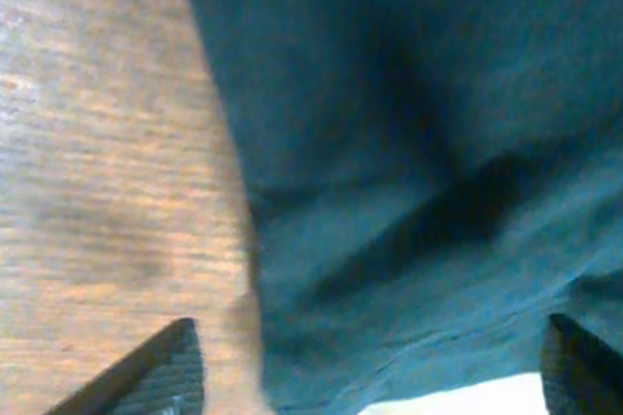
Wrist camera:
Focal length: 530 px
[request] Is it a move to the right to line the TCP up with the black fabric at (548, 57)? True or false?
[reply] true
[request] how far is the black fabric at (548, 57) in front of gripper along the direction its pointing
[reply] 1.4 cm
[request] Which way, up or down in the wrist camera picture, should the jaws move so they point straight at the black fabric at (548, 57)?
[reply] up
